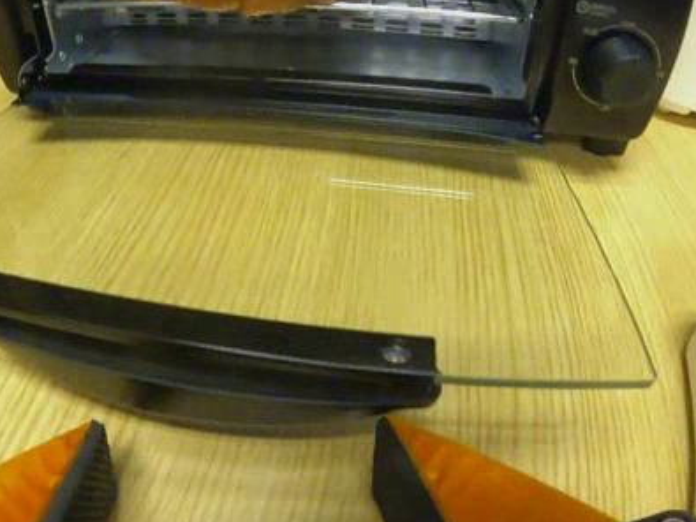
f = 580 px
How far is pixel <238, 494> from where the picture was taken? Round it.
6 in
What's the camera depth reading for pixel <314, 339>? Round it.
6 in
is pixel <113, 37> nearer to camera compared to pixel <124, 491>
no
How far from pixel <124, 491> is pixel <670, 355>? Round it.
8 in
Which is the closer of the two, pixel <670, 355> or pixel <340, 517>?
pixel <340, 517>
